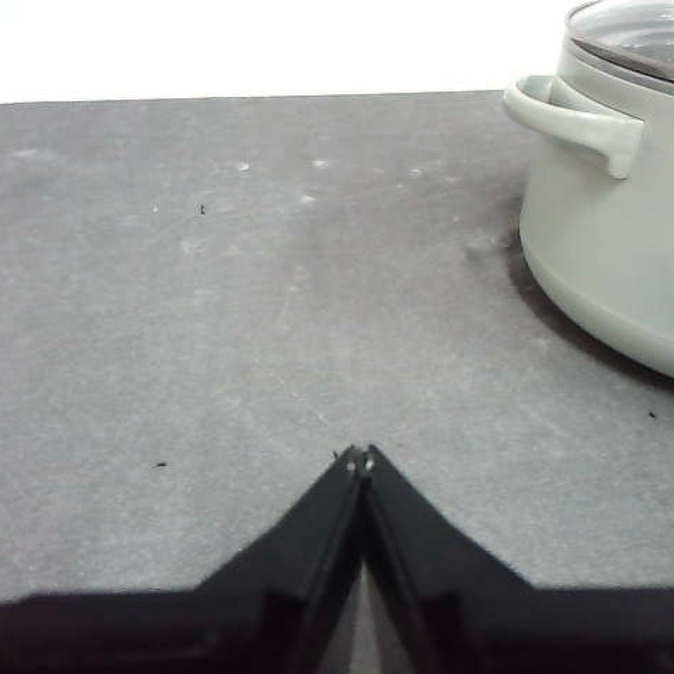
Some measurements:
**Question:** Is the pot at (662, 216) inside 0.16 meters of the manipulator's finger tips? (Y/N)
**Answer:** N

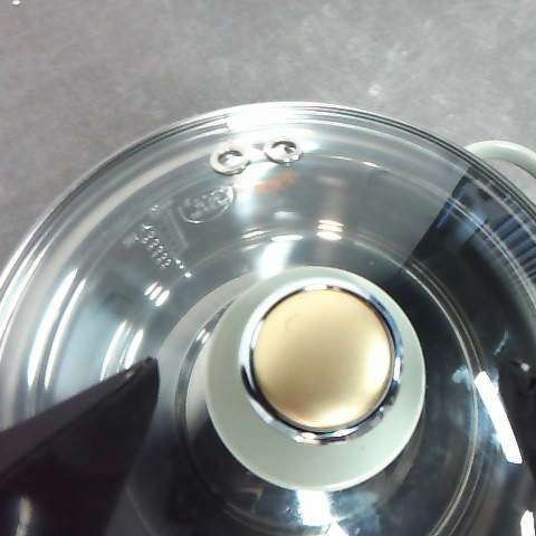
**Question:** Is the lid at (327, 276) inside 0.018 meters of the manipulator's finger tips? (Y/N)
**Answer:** N

